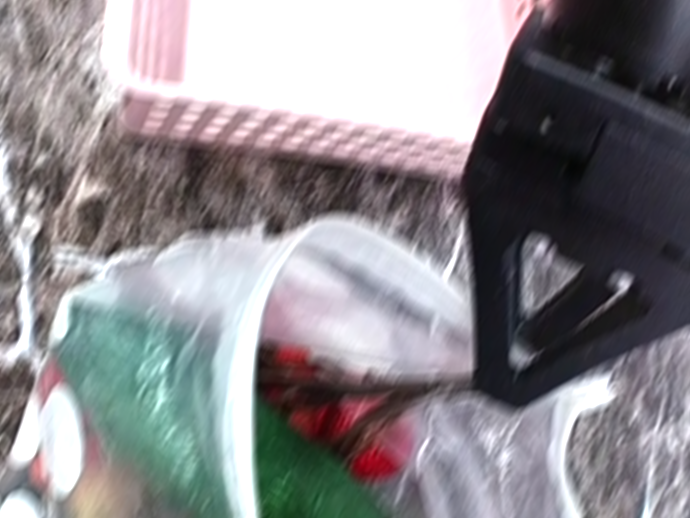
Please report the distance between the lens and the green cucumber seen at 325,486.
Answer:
Depth: 16.2 centimeters.
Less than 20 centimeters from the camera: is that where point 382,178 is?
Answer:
no
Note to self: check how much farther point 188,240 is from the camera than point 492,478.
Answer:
Around 12.3 centimeters, I think.
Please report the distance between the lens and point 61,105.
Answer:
28.4 centimeters.
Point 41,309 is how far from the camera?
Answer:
Depth: 26.9 centimeters.
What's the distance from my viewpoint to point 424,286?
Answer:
Approximately 16.5 centimeters.
